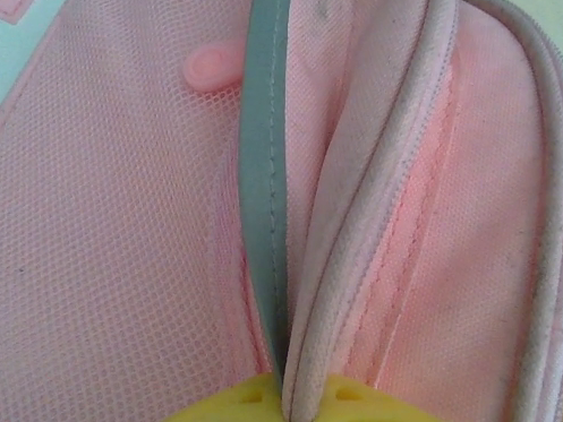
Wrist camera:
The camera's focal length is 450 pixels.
Depth reading at the point at (113, 168)?
[1] 0.479 meters
[2] 0.271 meters
[3] 0.153 meters
Answer:
[3] 0.153 meters
Report the depth value at the point at (360, 235).
[1] 0.083 meters
[2] 0.042 meters
[3] 0.021 meters
Answer:
[1] 0.083 meters
Depth reading at the point at (61, 403)?
[1] 1.315 meters
[2] 0.602 meters
[3] 0.276 meters
[4] 0.126 meters
Answer:
[4] 0.126 meters
how much further is the point at (105, 338) than the point at (366, 246) from the cam
[1] 0.082 meters
[2] 0.050 meters
Answer:
[2] 0.050 meters
